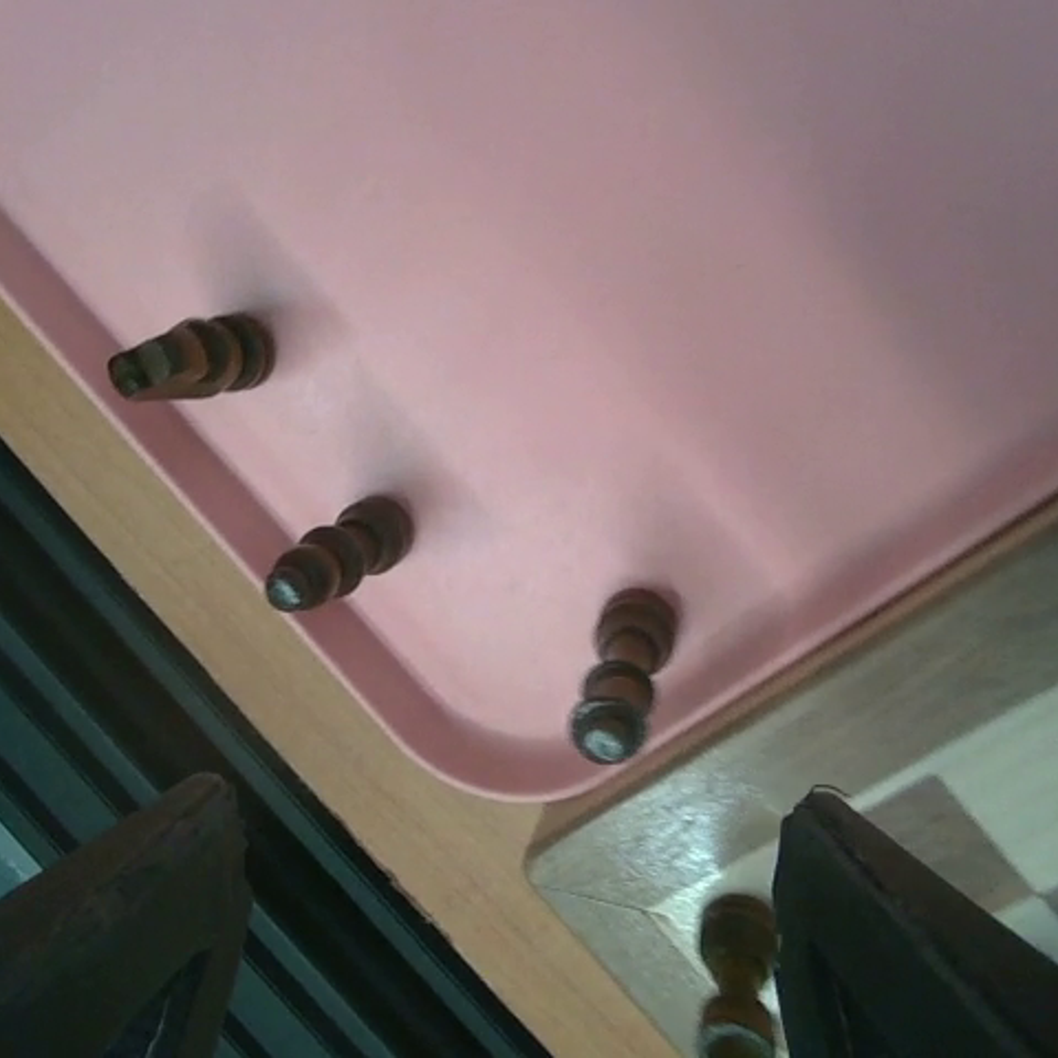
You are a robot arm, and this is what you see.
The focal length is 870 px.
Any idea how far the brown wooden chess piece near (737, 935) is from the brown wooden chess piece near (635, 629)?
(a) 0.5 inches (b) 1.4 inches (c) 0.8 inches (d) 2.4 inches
d
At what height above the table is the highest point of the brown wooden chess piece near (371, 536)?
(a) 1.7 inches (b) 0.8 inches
a
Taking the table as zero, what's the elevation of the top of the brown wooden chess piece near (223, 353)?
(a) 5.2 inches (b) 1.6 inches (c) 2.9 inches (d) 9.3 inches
b
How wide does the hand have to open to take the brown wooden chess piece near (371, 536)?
0.5 inches
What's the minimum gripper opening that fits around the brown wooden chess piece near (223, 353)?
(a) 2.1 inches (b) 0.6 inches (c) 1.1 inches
b
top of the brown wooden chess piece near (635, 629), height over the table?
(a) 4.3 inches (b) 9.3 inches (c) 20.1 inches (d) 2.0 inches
d
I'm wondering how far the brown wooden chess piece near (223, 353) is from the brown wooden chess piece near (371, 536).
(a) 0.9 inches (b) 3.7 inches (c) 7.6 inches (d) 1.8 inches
d
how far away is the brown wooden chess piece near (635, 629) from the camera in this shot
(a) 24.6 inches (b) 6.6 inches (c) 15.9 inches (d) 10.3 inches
b
